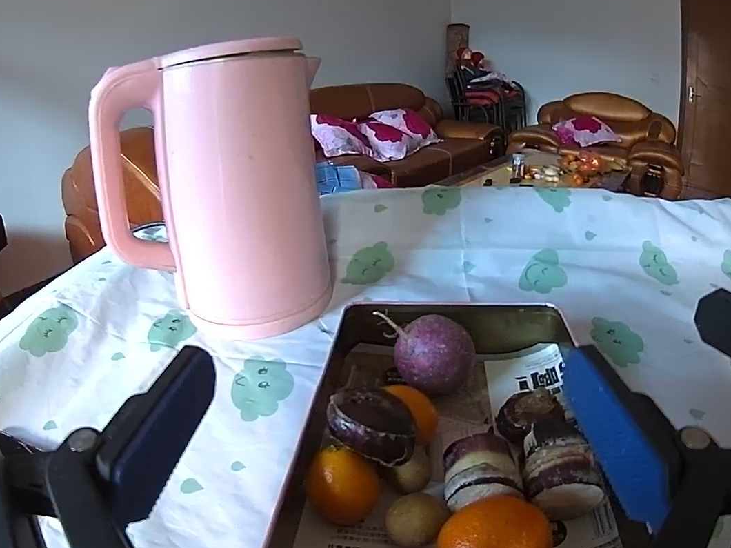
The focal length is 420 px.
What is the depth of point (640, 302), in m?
0.341
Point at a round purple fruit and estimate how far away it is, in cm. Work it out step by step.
Location: (434, 354)
Endpoints: (394, 353), (475, 356)
Size in the image = √((475 - 394)² + (356 - 353)²) = 81 px
Actual size ≈ 5.0 cm
Distance from the camera = focal length · actual size / size in the image = 420 · 5.0 / 81 = 25.9 cm
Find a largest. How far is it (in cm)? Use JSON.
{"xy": [493, 544], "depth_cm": 12.3}
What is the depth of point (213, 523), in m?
0.161
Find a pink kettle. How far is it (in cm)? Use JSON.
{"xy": [245, 185], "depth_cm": 29.4}
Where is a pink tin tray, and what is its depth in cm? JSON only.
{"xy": [303, 447], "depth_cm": 16.9}
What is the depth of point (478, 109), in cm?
399.0
